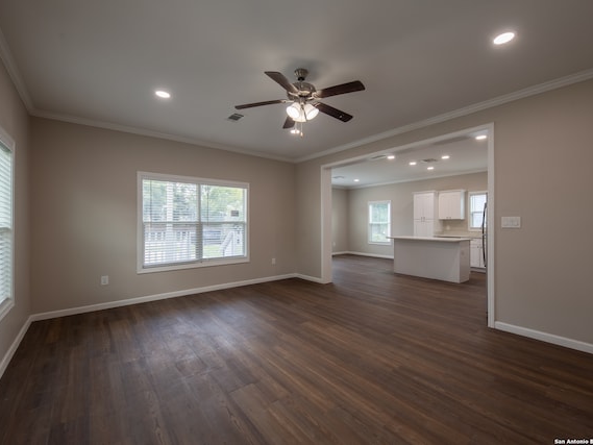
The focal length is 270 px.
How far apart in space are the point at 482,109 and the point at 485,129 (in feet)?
0.82

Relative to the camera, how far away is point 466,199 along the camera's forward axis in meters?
7.50

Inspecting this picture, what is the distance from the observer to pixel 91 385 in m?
2.24

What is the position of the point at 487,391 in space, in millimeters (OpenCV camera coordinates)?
(1426, 1257, 1968)

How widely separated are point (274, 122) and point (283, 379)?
3.21 m

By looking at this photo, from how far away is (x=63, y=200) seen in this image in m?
3.90

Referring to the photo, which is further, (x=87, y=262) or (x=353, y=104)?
(x=87, y=262)

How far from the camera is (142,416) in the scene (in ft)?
6.10

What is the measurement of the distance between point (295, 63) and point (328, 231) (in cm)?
364

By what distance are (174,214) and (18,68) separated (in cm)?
249

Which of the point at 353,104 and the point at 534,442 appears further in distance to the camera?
the point at 353,104

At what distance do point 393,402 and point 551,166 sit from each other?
2845 millimetres

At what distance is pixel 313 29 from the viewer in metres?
2.06

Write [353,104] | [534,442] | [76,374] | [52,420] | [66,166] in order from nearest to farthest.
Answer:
[534,442], [52,420], [76,374], [353,104], [66,166]

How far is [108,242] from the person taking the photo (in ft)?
13.8

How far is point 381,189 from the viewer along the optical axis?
9.60 m

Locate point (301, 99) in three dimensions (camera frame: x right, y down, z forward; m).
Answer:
(0.06, -1.15, 2.56)

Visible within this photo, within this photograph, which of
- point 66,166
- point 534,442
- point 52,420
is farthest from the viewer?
point 66,166

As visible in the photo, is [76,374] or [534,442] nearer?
[534,442]

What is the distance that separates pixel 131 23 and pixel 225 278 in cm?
412

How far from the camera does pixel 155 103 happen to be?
11.3ft

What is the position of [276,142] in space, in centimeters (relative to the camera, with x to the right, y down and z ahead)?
(-34, -144, 494)

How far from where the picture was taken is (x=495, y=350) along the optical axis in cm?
259
